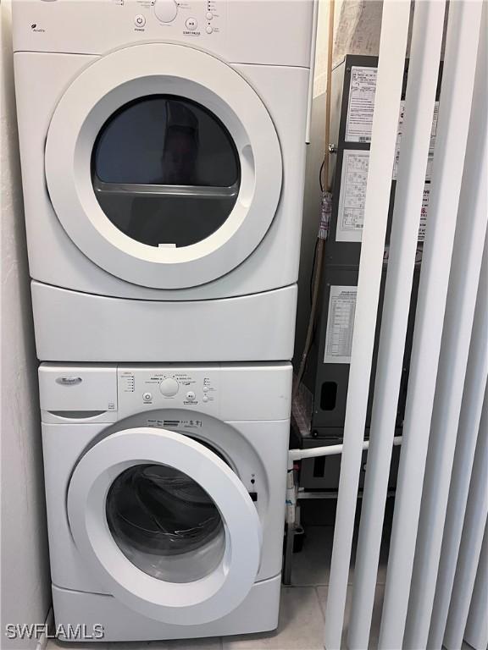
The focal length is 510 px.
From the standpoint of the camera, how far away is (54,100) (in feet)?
3.26

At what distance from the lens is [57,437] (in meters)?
1.15

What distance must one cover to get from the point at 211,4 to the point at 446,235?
643 millimetres

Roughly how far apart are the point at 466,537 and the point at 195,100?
3.83ft

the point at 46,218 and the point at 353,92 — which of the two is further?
the point at 353,92

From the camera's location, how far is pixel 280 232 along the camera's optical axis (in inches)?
42.9

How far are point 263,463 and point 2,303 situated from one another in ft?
2.24

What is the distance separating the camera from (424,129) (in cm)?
96

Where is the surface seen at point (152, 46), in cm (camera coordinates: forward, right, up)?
(97, -17, 53)

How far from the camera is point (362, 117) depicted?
4.09 ft

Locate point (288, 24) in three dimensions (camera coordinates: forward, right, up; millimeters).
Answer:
(1002, 88, 596)

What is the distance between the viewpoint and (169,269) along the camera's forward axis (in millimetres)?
1062

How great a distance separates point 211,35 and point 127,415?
81cm

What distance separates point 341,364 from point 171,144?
0.72 metres

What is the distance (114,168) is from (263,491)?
2.70 feet

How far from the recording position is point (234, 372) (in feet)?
3.80

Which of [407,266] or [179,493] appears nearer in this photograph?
[407,266]

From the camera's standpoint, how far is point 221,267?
1.08m

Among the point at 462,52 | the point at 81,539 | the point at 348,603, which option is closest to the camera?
the point at 462,52

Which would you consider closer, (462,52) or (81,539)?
(462,52)

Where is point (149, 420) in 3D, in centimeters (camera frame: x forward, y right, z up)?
(119, -22, -22)

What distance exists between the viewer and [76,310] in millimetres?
1101

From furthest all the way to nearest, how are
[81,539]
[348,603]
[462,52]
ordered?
[348,603], [81,539], [462,52]
